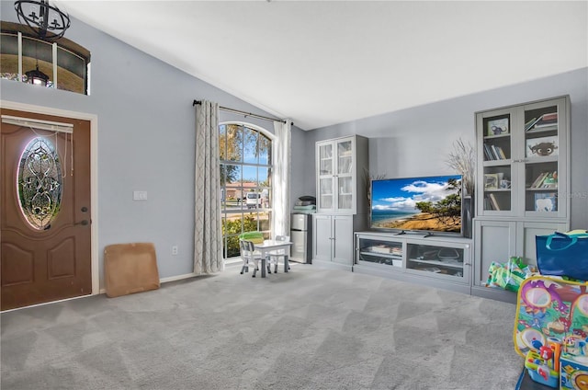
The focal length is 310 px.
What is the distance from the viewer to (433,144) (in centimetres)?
429

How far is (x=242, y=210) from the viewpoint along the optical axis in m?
5.16

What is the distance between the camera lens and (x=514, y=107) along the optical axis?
3279 mm

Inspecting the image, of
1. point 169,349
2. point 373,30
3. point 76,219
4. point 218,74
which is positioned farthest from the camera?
point 218,74

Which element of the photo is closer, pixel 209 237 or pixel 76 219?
pixel 76 219

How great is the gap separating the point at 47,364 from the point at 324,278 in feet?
10.1

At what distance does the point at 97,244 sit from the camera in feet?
11.9

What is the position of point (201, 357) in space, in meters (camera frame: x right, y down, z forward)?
(-0.64, 1.12, 2.12)

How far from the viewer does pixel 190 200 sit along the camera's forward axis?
174 inches

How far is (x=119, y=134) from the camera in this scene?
380 cm

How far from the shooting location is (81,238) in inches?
140

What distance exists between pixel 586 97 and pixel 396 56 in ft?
6.42

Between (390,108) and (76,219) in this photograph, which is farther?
(390,108)

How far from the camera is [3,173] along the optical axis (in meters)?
3.12

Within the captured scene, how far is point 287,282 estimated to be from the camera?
4055 mm

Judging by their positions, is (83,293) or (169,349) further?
(83,293)

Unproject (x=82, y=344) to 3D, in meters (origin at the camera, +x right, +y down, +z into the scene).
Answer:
(-1.60, 1.13, 2.33)

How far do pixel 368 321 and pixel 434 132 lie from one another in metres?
2.83

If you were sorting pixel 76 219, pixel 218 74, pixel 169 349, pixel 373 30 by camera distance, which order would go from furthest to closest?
pixel 218 74, pixel 76 219, pixel 373 30, pixel 169 349

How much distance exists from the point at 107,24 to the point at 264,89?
6.75 ft

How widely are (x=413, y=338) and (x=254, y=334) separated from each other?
1.25m

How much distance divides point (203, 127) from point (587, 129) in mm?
4492

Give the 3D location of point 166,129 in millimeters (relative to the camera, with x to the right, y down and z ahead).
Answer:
(-1734, -895, 4195)
